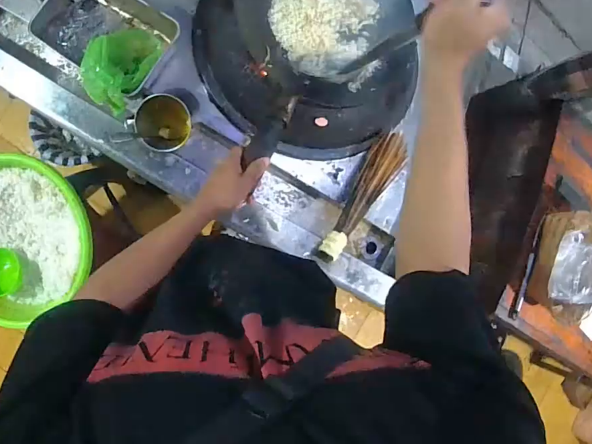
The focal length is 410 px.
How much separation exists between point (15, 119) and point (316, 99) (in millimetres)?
1089

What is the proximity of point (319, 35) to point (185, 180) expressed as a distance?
1.255 ft

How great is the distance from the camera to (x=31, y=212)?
72.7 centimetres

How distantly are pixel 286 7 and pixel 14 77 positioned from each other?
0.541m

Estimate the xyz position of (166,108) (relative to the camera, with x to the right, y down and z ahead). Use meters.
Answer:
(-0.235, -0.205, 0.707)

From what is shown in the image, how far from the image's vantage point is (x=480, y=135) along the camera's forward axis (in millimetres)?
1113

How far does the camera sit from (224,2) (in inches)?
25.79

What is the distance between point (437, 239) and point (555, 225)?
0.545 meters

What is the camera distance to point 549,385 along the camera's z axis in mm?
1810

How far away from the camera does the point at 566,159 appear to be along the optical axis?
81.1 centimetres

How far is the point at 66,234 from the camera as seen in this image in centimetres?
74.2

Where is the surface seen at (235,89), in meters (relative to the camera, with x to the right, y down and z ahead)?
(-0.103, -0.231, 0.688)

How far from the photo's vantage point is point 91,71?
0.571m

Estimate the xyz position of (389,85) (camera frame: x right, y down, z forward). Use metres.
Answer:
(0.187, -0.259, 0.761)

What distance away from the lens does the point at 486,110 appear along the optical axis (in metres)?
1.105

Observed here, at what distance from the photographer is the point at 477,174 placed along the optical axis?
113.1 centimetres

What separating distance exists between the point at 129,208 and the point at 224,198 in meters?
0.912
